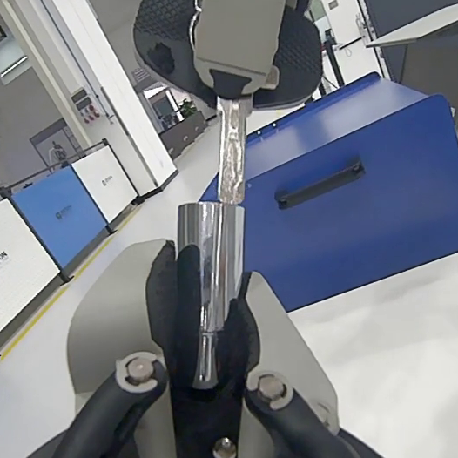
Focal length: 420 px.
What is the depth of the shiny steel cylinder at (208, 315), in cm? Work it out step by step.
True size ~ 4.9 cm
Opposite edges: (207, 388), (211, 202)
Size in pixels = sqrt((211 - 207)**2 + (388 - 202)**2) = 186 px
Depth = focal length * true size / size in pixels = 420 * 4.9 / 186 = 11.1 cm
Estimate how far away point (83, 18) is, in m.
5.133
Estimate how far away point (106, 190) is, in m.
5.940
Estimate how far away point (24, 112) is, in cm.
596.6
